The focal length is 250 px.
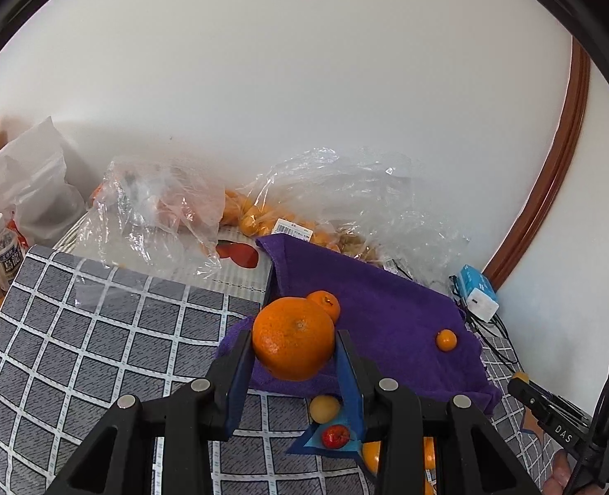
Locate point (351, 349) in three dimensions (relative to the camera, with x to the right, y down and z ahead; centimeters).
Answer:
(1.9, 4.1, 9.5)

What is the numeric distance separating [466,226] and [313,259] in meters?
0.445

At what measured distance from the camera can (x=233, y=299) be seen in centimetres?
25.9

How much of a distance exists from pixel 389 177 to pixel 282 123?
0.708ft

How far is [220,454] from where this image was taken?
128 mm

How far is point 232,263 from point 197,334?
124 mm

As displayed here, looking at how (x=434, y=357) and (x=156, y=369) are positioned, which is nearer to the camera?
(x=156, y=369)

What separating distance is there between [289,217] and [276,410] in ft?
0.925

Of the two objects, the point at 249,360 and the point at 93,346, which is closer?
the point at 249,360

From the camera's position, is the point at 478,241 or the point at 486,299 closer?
the point at 486,299

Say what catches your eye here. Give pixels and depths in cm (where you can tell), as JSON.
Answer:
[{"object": "purple towel", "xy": [380, 315], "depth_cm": 33.6}, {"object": "bottle", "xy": [3, 249]}, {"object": "small orange", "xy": [324, 303]}, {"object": "grey checked cloth", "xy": [112, 336], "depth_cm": 16.5}]

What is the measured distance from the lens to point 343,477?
5.58 inches

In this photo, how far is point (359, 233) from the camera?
435 mm

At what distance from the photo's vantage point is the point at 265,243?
0.315 meters

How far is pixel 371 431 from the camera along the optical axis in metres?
0.059

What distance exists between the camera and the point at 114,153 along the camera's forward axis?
1.164 feet

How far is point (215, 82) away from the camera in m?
0.332

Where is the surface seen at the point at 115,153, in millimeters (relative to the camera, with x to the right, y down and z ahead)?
(-350, -189, 355)
